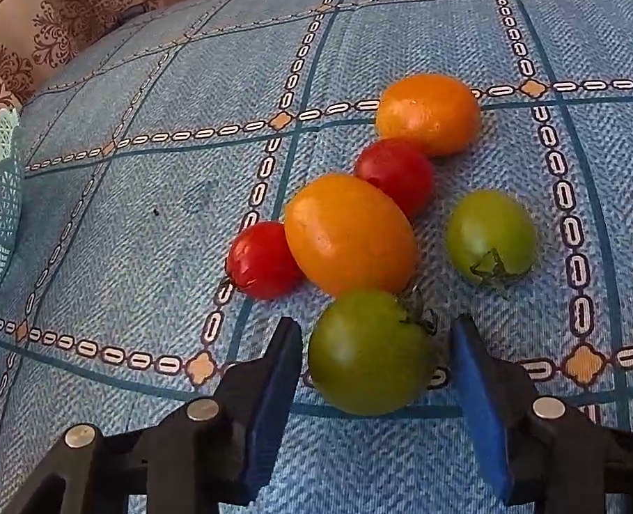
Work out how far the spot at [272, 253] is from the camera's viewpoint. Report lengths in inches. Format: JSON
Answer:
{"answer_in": 5.6}
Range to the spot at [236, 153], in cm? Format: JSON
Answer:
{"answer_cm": 21.0}
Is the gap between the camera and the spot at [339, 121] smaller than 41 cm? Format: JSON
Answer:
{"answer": true}
